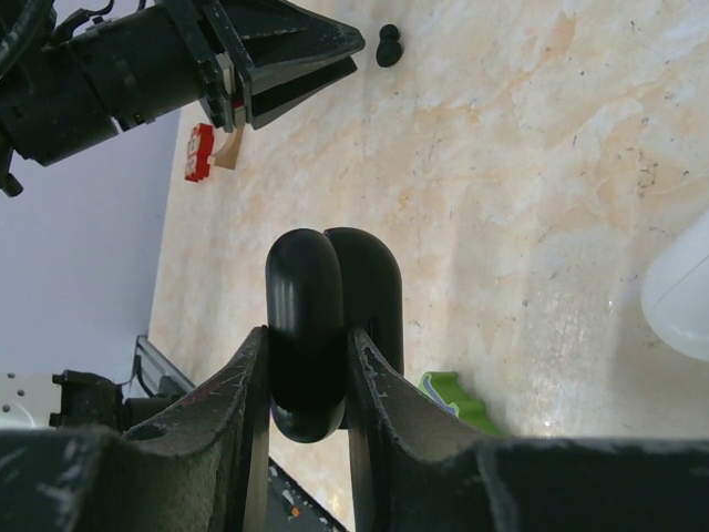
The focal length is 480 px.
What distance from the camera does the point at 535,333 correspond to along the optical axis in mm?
212

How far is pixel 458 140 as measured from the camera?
0.863 feet

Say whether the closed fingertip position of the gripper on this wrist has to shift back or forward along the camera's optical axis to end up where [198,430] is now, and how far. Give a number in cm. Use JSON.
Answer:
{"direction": "back", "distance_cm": 7.8}

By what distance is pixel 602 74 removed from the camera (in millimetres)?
202

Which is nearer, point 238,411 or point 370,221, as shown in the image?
point 238,411

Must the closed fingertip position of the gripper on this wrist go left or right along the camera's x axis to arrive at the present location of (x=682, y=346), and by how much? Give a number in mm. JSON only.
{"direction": "right", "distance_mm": 113}

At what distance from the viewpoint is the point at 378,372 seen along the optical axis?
4.09 inches

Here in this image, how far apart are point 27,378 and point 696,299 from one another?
1.739 ft

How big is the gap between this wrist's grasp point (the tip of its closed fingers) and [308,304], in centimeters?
1.9

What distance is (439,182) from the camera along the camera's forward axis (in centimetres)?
27.0

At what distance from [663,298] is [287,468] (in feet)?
0.964

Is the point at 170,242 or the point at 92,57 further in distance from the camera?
the point at 170,242

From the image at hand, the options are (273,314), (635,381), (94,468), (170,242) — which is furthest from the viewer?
(170,242)

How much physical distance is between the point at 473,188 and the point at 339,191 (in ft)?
0.414

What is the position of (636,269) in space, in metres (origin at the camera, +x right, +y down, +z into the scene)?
(0.104, 0.001, 0.182)

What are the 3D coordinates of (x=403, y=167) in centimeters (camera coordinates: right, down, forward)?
(3.0, -6.0, 29.7)

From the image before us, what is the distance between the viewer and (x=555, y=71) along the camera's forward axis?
0.219m

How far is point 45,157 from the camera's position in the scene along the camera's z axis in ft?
0.849

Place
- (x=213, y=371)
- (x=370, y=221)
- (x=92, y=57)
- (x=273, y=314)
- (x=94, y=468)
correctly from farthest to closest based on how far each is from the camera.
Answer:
1. (x=213, y=371)
2. (x=370, y=221)
3. (x=92, y=57)
4. (x=273, y=314)
5. (x=94, y=468)

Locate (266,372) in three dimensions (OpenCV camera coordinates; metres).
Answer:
(-0.021, 0.025, 0.113)

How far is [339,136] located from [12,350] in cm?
66.2

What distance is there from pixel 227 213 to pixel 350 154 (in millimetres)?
234

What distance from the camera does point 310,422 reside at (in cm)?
13.9

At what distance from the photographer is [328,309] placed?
13.5 centimetres

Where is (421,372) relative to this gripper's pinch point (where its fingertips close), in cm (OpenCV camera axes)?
(4.9, 3.6, 11.4)

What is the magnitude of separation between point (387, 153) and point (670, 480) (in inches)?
11.51
